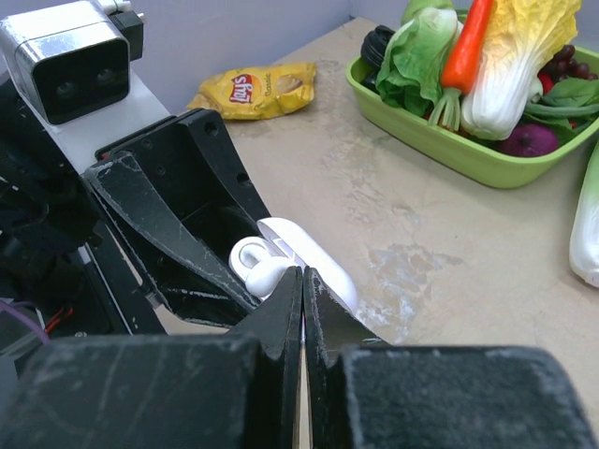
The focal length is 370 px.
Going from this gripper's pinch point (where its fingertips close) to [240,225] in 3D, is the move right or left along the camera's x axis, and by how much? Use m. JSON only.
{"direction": "left", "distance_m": 0.036}

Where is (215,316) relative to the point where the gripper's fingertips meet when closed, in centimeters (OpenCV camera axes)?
(-4.9, 3.0, 5.5)

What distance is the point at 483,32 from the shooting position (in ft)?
1.48

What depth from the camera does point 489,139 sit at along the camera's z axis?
1.614 feet

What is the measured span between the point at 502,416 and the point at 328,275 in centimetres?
13.5

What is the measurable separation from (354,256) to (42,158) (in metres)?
0.35

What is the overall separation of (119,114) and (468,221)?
43.5 cm

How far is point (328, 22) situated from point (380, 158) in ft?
1.56

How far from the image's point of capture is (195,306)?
0.21 metres

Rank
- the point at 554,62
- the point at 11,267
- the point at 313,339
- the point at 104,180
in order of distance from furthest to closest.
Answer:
the point at 554,62, the point at 11,267, the point at 104,180, the point at 313,339

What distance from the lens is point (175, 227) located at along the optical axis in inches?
6.92

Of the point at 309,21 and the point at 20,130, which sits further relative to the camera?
the point at 309,21

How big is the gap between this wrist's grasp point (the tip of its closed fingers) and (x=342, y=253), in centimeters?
34.0

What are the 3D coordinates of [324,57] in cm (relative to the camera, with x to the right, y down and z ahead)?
(3.6, -36.3, 76.9)

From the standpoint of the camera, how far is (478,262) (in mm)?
450

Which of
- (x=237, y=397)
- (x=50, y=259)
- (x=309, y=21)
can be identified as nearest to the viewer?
(x=237, y=397)

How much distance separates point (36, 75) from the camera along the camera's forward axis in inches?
5.52

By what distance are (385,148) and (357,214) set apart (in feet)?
0.46

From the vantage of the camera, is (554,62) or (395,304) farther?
(554,62)

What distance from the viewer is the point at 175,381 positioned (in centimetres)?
3.1

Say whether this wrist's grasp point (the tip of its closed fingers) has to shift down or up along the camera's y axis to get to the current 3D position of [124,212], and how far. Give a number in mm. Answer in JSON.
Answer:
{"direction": "up", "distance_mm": 26}

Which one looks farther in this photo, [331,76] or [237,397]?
[331,76]

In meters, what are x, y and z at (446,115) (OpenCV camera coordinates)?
(0.178, -0.146, 0.466)

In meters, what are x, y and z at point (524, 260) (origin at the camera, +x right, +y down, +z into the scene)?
(0.264, 0.037, 0.444)

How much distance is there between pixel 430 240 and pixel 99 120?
0.40 meters

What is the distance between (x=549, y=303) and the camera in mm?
410

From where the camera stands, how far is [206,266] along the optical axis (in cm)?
17.5
